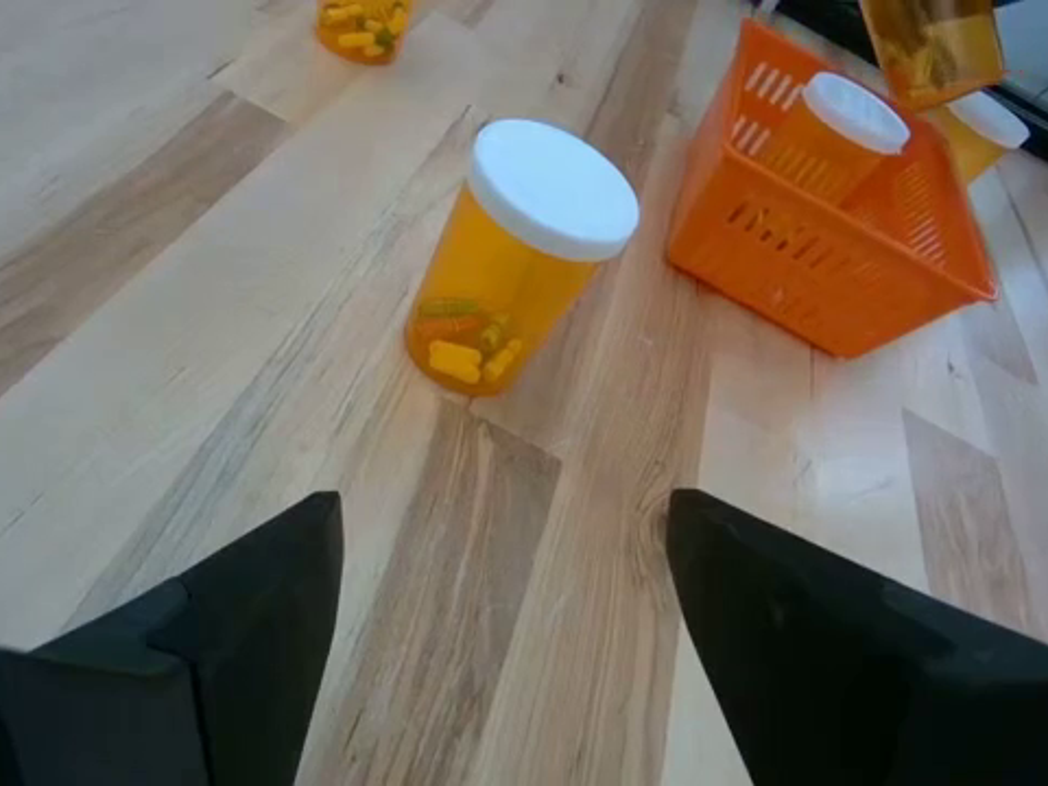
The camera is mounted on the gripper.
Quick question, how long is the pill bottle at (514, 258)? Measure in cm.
approximately 7.7 cm
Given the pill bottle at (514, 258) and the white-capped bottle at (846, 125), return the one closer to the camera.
the pill bottle
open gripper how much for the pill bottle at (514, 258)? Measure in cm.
approximately 3.9 cm
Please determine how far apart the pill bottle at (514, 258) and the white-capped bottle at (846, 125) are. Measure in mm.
approximately 193 mm
